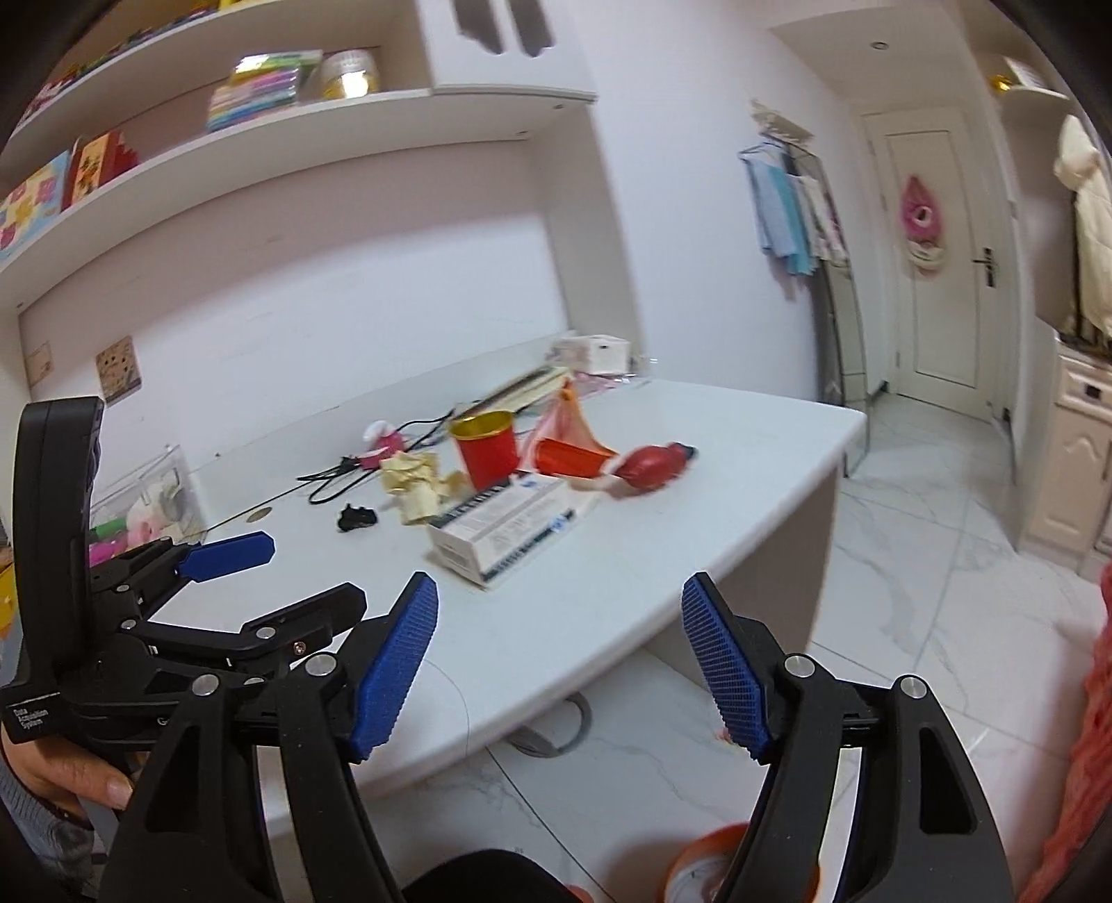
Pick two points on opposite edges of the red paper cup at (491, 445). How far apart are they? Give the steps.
Physical span ≈ 5.4 cm
Edges: (463, 458), (514, 436)
Span in the image = √((514 − 463)² + (458 − 436)²) = 56 px
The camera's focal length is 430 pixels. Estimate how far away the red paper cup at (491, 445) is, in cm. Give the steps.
Distance = focal length × physical span ÷ span in the image = 430 × 5.4 ÷ 56 = 41.5 cm
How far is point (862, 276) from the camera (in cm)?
180.6
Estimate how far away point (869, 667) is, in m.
0.78
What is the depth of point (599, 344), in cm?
70.7
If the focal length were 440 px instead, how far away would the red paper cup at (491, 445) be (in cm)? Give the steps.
Distance = focal length × physical span ÷ span in the image = 440 × 5.4 ÷ 56 = 42.4 cm
